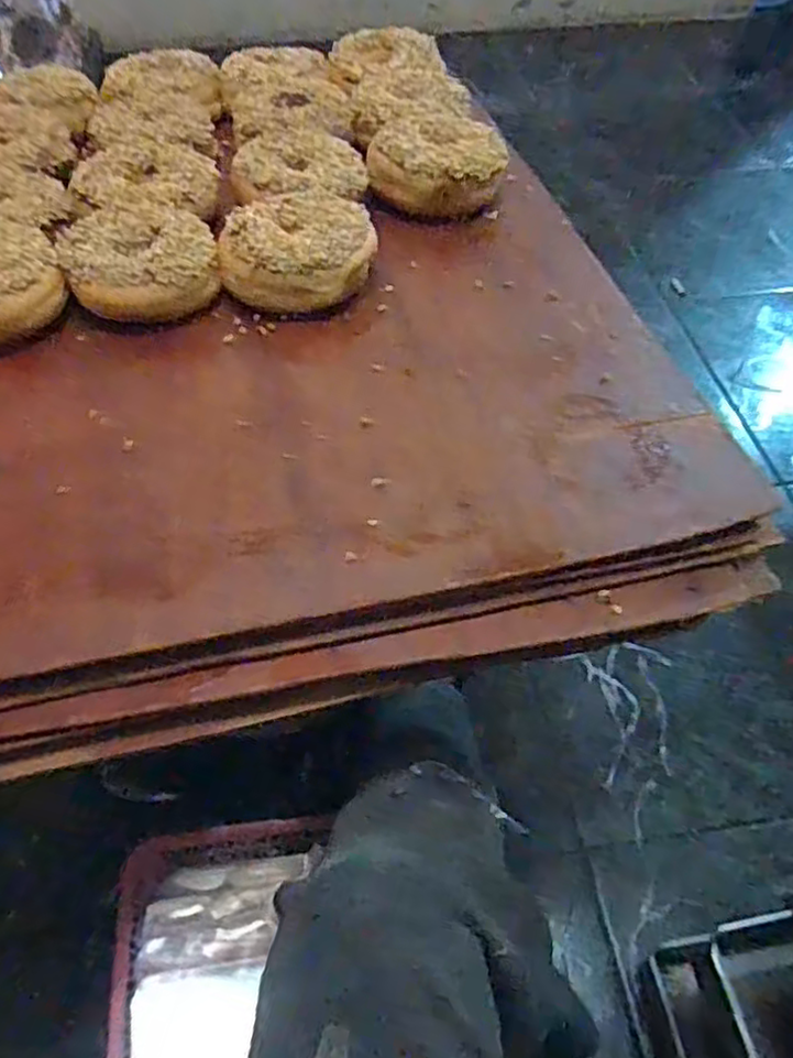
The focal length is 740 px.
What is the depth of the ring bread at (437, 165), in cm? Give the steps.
Edges: (365, 161), (509, 161)
True span ≈ 10.4 cm
Apparent span = 509 − 365 = 144 px
Distance = focal length × true span / apparent span = 740 × 10.4 / 144 = 53.4 cm
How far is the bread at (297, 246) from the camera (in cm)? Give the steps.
Edges: (217, 252), (378, 252)
True span ≈ 10.0 cm
Apparent span = 378 − 217 = 161 px
Distance = focal length × true span / apparent span = 740 × 10.0 / 161 = 46.0 cm
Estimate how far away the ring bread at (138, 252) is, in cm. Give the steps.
Edges: (58, 260), (218, 261)
True span ≈ 9.9 cm
Apparent span = √((218 − 58)² + (261 − 260)²) = 160 px
Distance = focal length × true span / apparent span = 740 × 9.9 / 160 = 45.8 cm
